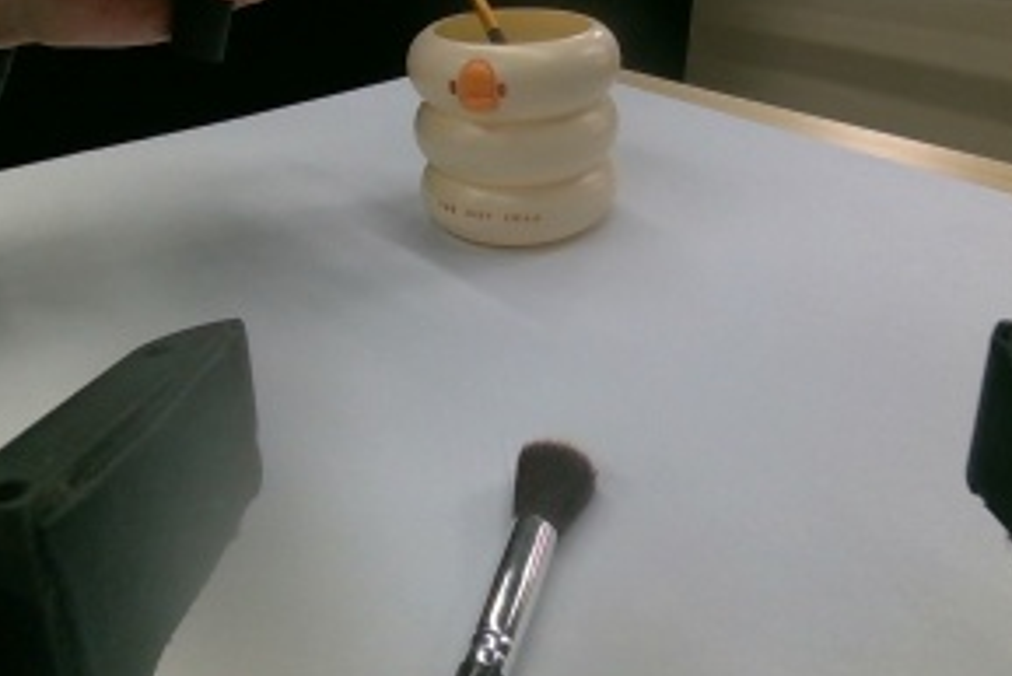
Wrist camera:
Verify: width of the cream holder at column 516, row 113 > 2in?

Yes

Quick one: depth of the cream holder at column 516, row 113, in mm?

338mm

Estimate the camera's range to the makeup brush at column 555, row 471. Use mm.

227mm

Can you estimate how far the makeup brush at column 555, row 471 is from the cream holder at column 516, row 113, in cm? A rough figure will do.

17cm

